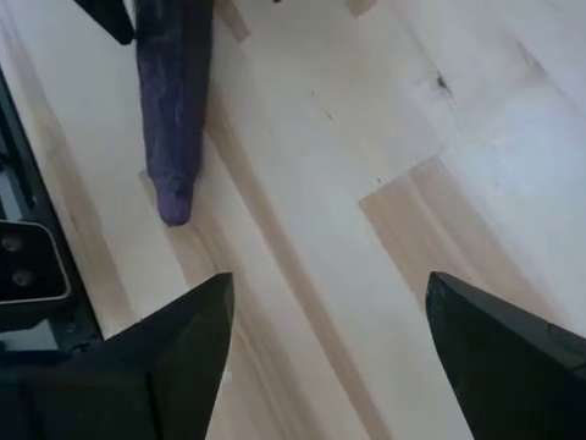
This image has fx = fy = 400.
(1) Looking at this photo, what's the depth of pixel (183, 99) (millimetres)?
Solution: 179 mm.
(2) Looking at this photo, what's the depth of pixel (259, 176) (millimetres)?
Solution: 186 mm.
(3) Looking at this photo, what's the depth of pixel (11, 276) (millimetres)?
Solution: 173 mm.
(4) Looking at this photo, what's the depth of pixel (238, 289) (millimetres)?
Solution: 183 mm.
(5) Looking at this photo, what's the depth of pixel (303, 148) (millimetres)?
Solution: 181 mm.
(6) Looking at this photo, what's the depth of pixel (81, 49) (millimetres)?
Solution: 230 mm.
